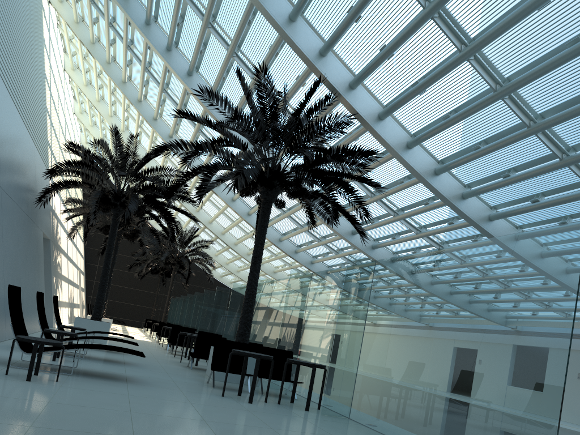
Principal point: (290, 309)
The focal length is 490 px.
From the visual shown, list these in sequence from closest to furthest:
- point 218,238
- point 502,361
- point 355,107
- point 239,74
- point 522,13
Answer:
point 502,361 → point 522,13 → point 239,74 → point 355,107 → point 218,238

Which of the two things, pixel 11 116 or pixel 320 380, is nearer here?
pixel 320 380

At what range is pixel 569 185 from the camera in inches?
413

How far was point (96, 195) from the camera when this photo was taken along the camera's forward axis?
14177mm

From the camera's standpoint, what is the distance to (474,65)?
879cm

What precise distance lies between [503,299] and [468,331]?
1.95 feet

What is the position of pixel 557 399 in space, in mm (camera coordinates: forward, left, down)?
(4462, -2413, 810)

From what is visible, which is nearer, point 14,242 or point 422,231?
point 14,242

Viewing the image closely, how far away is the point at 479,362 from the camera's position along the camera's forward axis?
18.0 feet

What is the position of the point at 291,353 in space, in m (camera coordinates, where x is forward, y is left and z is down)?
(10.06, -0.03, 0.89)

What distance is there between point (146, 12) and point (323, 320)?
11.8 metres

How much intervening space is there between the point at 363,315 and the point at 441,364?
2235 millimetres

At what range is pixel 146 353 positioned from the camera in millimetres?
14299

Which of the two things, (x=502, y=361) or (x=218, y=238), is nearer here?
(x=502, y=361)

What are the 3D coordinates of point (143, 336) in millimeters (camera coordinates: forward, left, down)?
(25657, 7607, 1391)

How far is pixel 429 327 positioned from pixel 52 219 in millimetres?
17162

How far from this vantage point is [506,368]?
5092 millimetres

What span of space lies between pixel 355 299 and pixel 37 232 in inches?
459

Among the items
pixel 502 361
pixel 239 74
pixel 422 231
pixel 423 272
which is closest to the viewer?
pixel 502 361

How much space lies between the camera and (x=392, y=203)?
15.2 meters

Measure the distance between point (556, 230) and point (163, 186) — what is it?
12.7m

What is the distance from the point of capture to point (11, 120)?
39.1ft

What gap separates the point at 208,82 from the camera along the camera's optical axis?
53.5 feet
